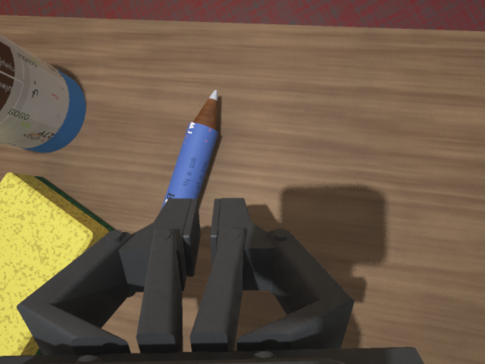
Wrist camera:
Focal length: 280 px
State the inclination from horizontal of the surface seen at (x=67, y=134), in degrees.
~90 degrees

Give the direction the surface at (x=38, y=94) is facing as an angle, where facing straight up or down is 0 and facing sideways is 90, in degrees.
~90 degrees

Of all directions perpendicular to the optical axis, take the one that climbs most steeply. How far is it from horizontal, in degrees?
~10 degrees

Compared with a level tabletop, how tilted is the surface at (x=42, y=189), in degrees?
~90 degrees

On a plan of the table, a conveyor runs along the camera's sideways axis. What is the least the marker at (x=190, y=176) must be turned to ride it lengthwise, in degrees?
~73 degrees

